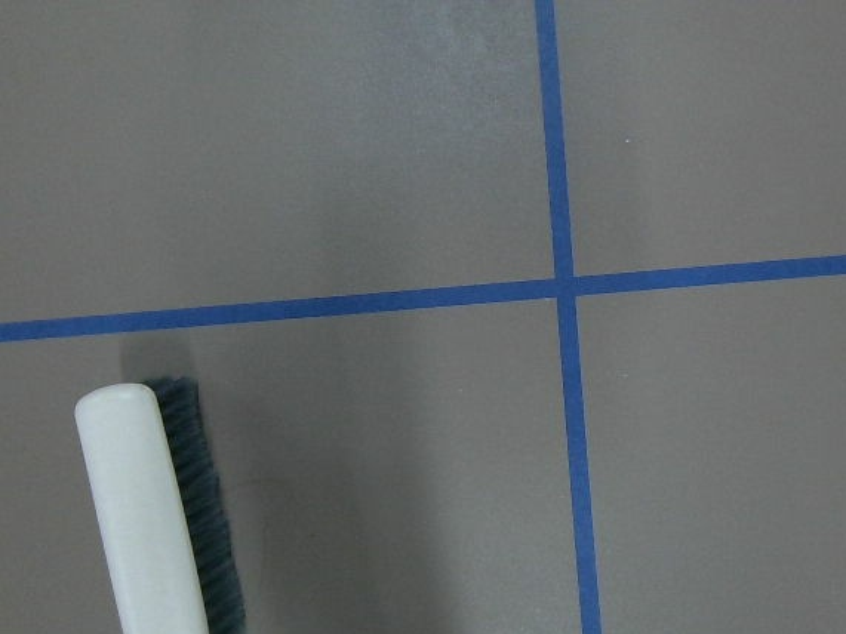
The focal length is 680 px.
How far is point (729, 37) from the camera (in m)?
0.356
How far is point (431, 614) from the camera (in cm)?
36.0
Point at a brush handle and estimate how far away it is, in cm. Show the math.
Pixel: (137, 496)
Edge pixels: (107, 559), (188, 541)
Size in pixels = √((188 − 107)² + (559 − 541)²) = 83 px
True size ≈ 3.6 cm
Distance = focal length × true size ÷ size in pixels = 680 × 3.6 ÷ 83 = 29.5 cm
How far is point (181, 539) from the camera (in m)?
0.312
